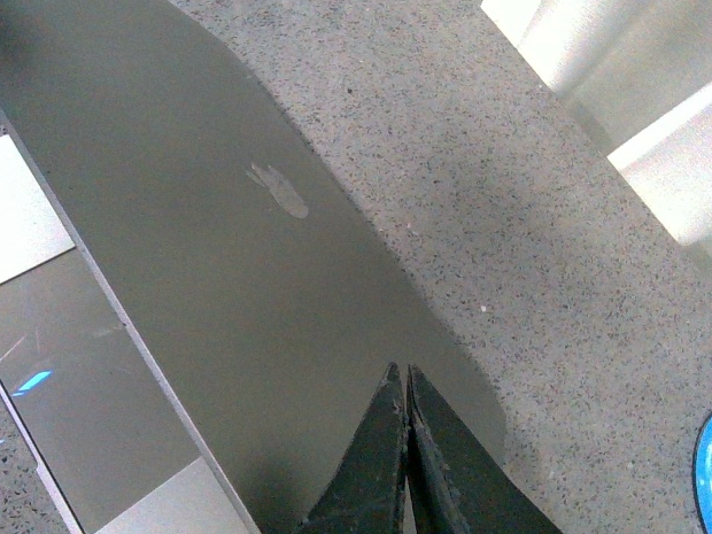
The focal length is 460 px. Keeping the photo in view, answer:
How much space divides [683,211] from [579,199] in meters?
0.077

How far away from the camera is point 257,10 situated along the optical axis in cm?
35.2

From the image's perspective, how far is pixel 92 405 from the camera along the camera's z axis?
0.750 feet

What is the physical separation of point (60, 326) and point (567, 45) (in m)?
0.407

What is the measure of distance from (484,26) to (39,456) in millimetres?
437

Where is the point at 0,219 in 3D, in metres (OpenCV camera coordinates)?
(-0.199, -0.026, 0.253)

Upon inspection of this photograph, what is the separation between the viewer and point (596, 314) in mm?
318

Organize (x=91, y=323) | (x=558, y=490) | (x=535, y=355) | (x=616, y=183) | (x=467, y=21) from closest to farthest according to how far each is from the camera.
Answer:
(x=91, y=323) → (x=558, y=490) → (x=535, y=355) → (x=616, y=183) → (x=467, y=21)

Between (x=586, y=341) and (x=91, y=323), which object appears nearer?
(x=91, y=323)

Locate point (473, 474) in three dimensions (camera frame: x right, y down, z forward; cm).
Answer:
(1.8, 3.1, 6.7)

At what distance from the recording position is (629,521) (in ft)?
0.891

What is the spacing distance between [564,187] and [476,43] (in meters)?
0.146

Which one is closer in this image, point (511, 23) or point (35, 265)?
point (35, 265)

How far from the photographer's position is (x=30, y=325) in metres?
0.237

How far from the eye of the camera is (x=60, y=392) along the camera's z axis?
0.747 ft

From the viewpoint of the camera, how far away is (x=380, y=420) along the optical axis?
7.8cm

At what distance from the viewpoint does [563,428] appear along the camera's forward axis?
0.283 meters

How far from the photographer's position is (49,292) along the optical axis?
0.802ft

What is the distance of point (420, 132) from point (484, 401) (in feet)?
0.641

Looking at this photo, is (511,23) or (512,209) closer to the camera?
(512,209)

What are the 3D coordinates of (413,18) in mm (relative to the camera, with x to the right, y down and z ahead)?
(48, -207, 382)

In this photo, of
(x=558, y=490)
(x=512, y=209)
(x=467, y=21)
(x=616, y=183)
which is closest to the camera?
(x=558, y=490)

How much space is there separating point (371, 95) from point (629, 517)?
32.7 cm
